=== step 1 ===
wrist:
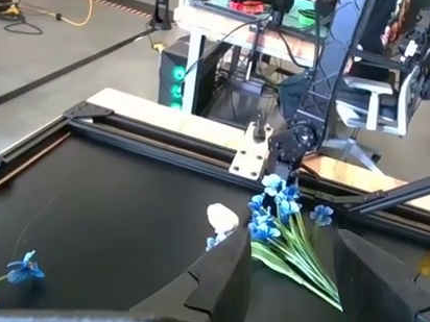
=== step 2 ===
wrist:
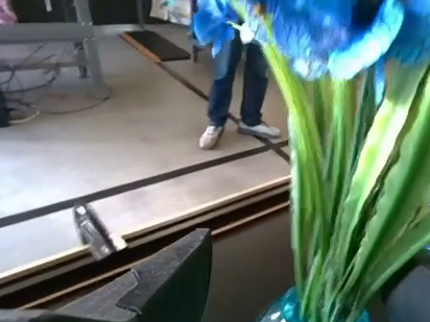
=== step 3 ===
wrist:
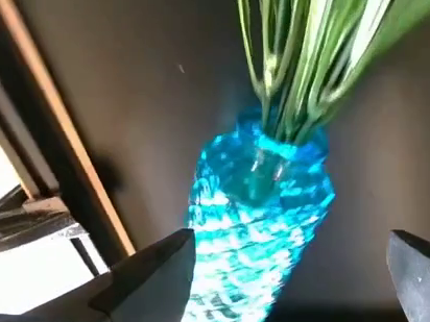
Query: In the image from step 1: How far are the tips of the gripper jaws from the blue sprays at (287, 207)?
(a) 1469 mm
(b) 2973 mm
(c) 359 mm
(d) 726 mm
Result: (c)
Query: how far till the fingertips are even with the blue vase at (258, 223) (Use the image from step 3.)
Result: 10 mm.
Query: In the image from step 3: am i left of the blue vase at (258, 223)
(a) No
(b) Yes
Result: (a)
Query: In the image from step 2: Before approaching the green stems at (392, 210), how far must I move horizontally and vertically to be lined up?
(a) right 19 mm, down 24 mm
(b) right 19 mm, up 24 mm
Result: (b)
